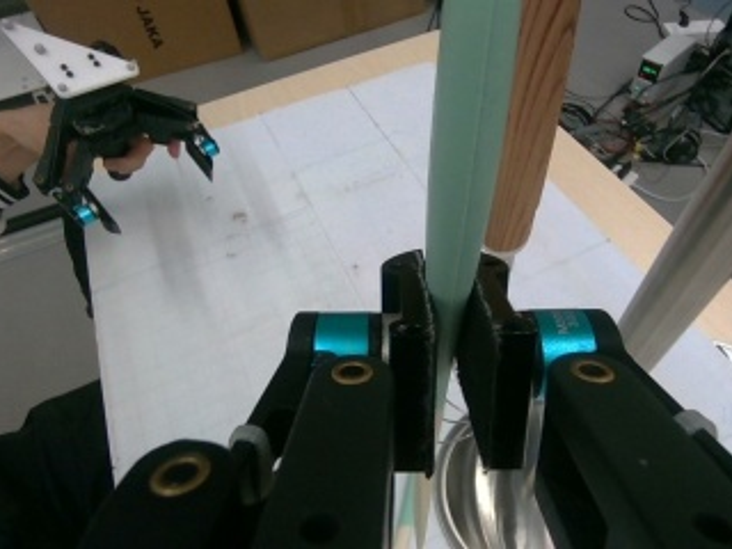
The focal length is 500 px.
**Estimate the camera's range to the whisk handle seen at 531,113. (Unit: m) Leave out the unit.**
0.132

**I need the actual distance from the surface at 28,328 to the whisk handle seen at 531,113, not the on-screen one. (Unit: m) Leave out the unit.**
1.508

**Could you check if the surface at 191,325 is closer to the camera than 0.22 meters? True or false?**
False

